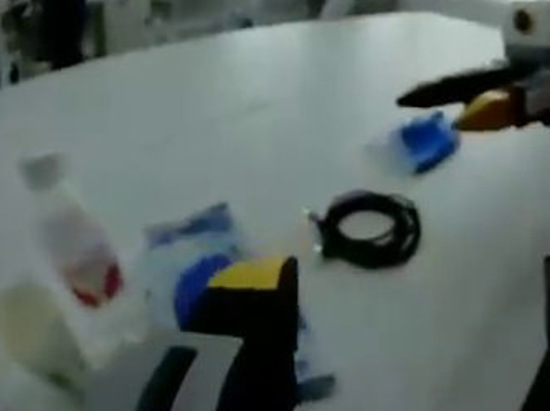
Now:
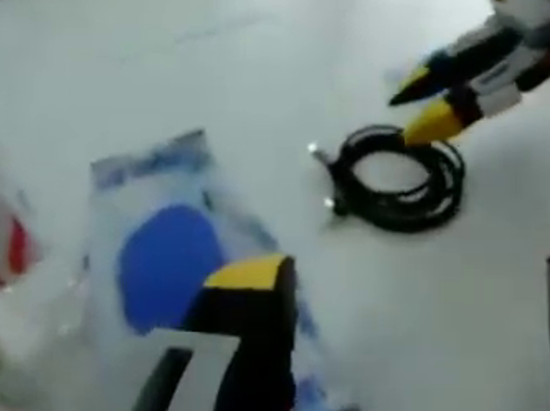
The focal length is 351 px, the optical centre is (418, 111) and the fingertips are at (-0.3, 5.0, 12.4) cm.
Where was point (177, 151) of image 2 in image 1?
[208, 218]
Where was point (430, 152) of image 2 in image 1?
[396, 207]
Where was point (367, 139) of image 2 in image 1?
[348, 201]
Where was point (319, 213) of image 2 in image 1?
[312, 256]
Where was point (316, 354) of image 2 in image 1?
[309, 348]
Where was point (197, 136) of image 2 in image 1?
[222, 207]
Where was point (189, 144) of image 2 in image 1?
[216, 213]
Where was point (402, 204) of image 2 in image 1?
[374, 247]
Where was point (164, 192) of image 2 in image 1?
[202, 246]
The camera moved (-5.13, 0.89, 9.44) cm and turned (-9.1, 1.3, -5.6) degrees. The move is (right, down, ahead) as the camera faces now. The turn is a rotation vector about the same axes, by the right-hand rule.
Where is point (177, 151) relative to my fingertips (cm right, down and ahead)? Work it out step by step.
In image 1: (208, 218)
Lens distortion: too large to triangulate
Depth ≈ 21.1 cm
Right of the camera ≈ -17.6 cm
Down from the camera ≈ 2.9 cm
Offset = (right, down, depth) - fingertips = (-17.6, 2.9, 21.1) - (-0.3, 5.0, 12.4) = (-17.3, -2.1, 8.7) cm
Between the fingers? no
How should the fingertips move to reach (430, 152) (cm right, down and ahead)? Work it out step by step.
In image 1: (396, 207)
Lens distortion: small
With the camera's turn undone = (396, 207) rotated by (9.1, -1.3, 5.6) degrees = (382, 146)
Shift in x = 382 - 430 = -48 px
Pixels from centre = 382 - 418 = -36 px
Depth = (focal length · move right - pixels from centre · move ahead) / shift = (351 · (-5.13) - (-36) · 9.44) / (-48) = (-1800.63 - (-339.84)) / (-48) = -1460.79 / (-48) = 30.4 cm
Right of the camera = (x - centre x) · depth / focal length = (430 - 418) · 30.4 / 351 = 1.0 cm
Down from the camera = (y - centre y) · depth / focal length = (152 - 111) · 30.4 / 351 = 3.6 cm
Offset = (right, down, depth) - fingertips = (1.0, 3.6, 30.4) - (-0.3, 5.0, 12.4) = (1.3, -1.4, 18.0) cm
Between the fingers? no
